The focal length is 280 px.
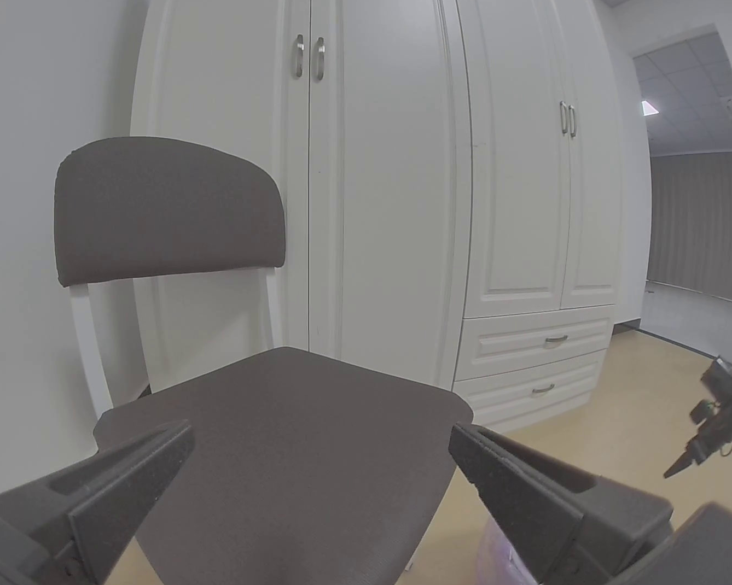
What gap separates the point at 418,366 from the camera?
0.734m

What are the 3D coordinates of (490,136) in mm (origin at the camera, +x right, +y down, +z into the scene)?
(333, -397, 658)

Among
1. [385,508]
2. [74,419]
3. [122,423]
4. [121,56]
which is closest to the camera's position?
[385,508]

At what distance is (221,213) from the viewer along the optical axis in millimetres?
402

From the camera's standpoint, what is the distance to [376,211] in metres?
0.617

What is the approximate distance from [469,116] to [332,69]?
353mm

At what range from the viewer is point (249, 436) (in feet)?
0.884

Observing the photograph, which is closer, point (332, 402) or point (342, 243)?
point (332, 402)

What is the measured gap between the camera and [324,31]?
49.4 centimetres

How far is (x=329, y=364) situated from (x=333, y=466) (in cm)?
22.4

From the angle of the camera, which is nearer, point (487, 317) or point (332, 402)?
point (332, 402)

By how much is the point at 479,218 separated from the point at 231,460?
0.714 metres

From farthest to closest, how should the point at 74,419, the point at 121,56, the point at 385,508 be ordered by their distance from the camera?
the point at 121,56, the point at 74,419, the point at 385,508

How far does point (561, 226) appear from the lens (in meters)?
0.786

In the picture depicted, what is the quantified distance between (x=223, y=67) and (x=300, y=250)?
443 mm

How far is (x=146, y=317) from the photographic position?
1.682ft

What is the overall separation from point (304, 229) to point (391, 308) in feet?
0.896

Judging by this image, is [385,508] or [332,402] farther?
[332,402]

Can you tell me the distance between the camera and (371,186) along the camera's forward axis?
60.2 centimetres

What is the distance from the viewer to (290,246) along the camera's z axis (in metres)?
0.580

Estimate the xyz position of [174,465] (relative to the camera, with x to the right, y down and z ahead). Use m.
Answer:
(-0.059, 0.056, 0.068)

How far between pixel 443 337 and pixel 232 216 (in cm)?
57.8

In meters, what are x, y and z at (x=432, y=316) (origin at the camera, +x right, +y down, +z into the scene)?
(0.167, 0.059, 0.713)
